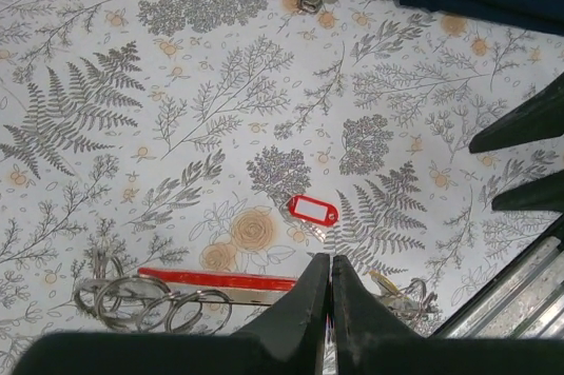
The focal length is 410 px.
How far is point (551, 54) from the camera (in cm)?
47.0
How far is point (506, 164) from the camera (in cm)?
43.4
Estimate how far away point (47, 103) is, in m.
0.38
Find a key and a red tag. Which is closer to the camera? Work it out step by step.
Key: at (310, 3), depth: about 43.5 cm
Red tag: at (308, 209), depth: about 39.1 cm
Compare the depths: 39.1 < 43.5
Answer: red tag
